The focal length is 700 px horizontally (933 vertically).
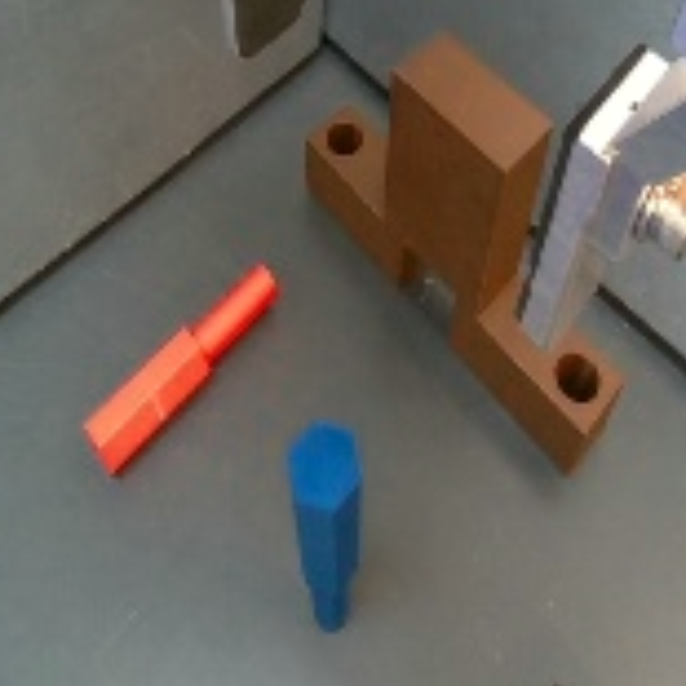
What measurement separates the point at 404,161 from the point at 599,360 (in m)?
0.108

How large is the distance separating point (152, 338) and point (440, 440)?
0.146 metres

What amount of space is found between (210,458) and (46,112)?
160 millimetres

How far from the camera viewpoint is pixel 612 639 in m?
0.285

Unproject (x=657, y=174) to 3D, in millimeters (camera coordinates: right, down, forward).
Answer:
(47, -19, 103)

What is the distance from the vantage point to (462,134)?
26.5 cm

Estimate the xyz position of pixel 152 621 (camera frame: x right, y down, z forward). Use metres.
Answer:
(-0.078, 0.085, 0.289)

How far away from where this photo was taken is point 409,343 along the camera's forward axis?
346 mm

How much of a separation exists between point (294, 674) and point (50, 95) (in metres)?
0.244

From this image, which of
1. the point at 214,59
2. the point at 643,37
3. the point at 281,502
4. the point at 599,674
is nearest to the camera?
the point at 599,674

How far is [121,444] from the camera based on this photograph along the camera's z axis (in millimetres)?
305

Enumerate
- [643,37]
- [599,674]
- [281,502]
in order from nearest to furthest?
[599,674] < [281,502] < [643,37]

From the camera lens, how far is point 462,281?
1.013 feet

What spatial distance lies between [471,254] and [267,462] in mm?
115

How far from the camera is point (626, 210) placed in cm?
11.0

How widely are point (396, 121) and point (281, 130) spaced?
0.430 ft

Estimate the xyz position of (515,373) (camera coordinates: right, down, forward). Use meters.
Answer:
(0.077, 0.010, 0.309)

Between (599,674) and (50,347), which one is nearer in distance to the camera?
(599,674)

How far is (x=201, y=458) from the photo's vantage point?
320 mm

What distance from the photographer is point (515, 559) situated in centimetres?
29.9

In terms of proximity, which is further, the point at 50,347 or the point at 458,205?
the point at 50,347

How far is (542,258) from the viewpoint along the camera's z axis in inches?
4.93

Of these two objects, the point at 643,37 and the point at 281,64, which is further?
the point at 281,64
